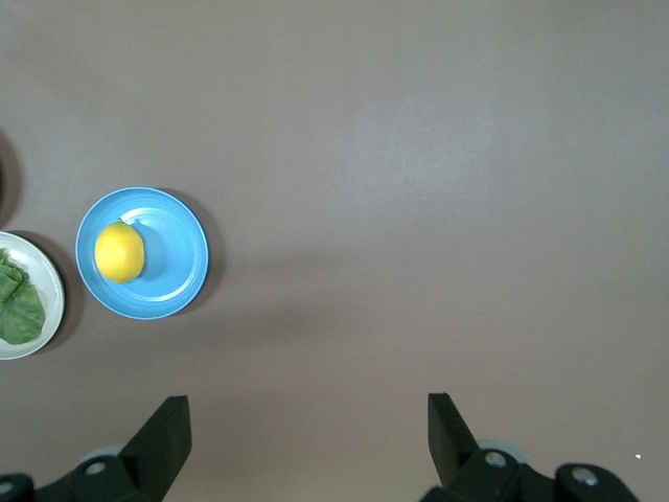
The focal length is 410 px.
What's the z-distance of point [354, 29] from the camera?
A. 569 mm
B. 1126 mm
C. 288 mm
Answer:
A
Quick one: depth of point [431, 45]?
A. 569 mm
B. 1117 mm
Answer:
A
Looking at this photo, what's the depth of point [457, 243]?
A. 606 mm
B. 365 mm
Answer:
A
Find the distance between point [431, 45] and point [523, 68].
A. 637 mm
B. 226 mm
C. 135 mm
D. 380 mm
Answer:
C
how far between point [318, 104] and point [354, 29]
A. 28 mm
B. 57 mm
C. 14 mm
D. 114 mm
Answer:
D
